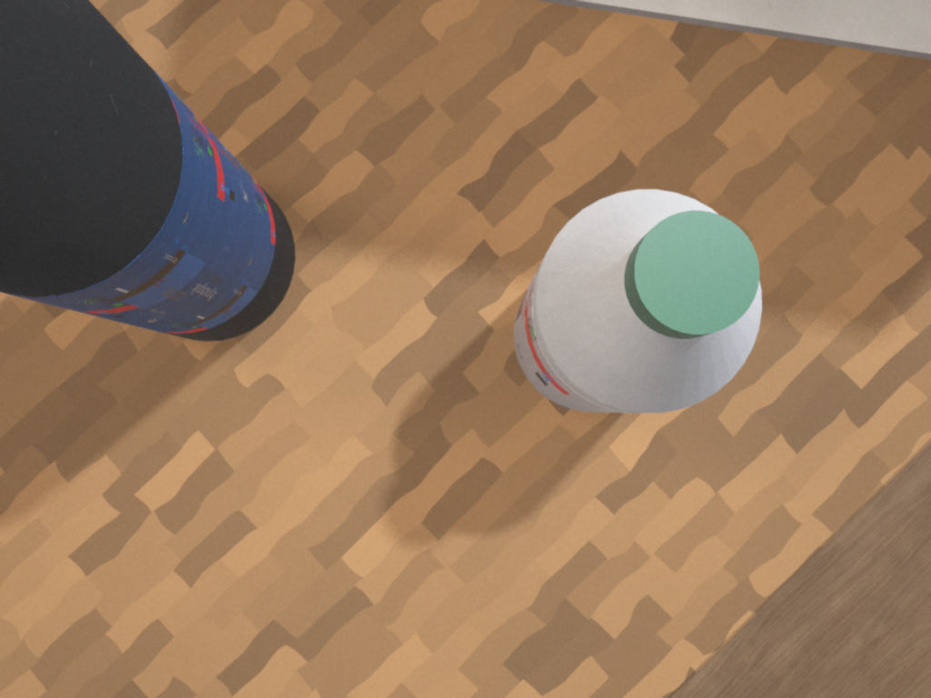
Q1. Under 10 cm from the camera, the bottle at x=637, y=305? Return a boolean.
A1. false

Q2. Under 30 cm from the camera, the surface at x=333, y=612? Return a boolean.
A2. false

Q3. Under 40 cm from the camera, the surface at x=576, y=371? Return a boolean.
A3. true

